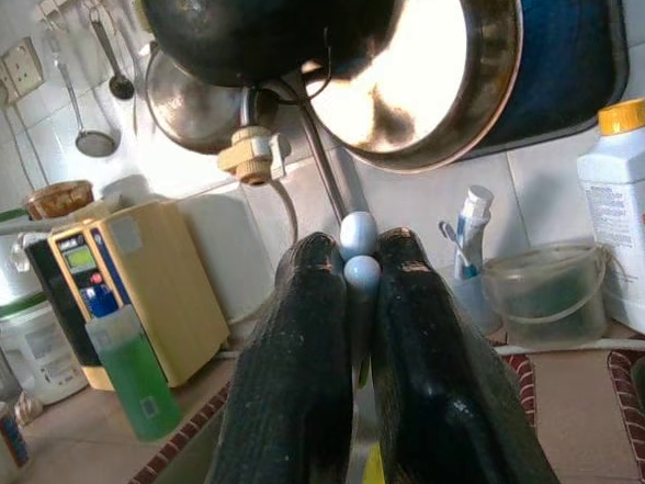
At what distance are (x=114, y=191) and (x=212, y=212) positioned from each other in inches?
8.64

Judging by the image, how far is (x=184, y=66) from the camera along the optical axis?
461mm

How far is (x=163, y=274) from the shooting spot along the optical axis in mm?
664

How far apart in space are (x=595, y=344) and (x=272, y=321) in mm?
478

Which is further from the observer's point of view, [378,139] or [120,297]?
[120,297]

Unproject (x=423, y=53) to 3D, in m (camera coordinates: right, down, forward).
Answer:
(0.102, -0.191, 0.438)

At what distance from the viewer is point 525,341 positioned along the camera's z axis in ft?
1.54

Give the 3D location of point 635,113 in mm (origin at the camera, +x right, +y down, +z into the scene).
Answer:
(287, -118, 402)

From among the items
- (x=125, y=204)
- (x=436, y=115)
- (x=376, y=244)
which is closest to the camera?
(x=376, y=244)

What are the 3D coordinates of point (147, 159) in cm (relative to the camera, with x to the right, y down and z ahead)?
(-30.5, -14.4, 75.4)

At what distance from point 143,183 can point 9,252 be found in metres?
0.25

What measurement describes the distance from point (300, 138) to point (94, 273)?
357mm

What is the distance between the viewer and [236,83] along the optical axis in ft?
1.54

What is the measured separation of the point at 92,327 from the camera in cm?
54.3

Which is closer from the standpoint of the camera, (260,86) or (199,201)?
(260,86)

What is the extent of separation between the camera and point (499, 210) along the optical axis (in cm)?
54.9

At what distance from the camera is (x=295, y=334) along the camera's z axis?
6.3 cm

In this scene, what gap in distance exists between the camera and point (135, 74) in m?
0.70

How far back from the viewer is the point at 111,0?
2.213ft

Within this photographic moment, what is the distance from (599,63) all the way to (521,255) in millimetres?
210

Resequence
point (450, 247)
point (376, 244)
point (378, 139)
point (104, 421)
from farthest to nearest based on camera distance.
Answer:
point (104, 421), point (450, 247), point (378, 139), point (376, 244)

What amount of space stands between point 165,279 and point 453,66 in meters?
0.49
